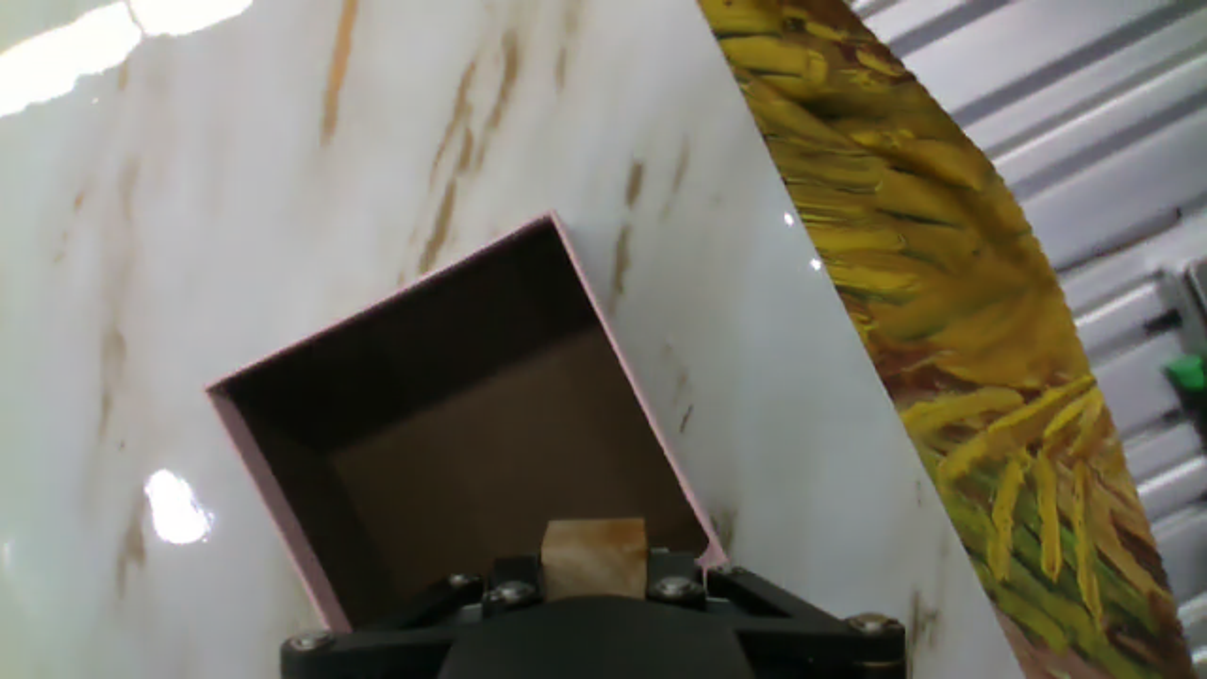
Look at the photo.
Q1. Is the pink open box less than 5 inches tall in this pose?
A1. Yes

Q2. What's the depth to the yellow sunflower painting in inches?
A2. ~14.7 inches

